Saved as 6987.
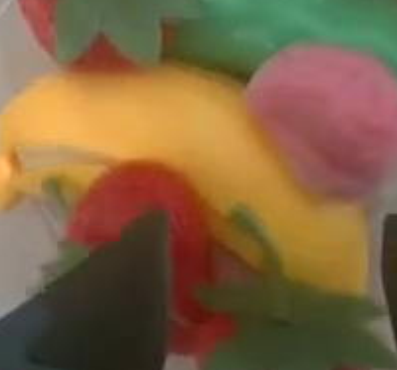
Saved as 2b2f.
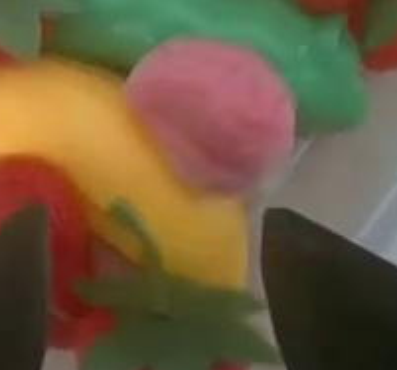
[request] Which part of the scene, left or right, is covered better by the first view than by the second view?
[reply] Left.
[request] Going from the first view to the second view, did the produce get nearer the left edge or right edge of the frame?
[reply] Left edge.
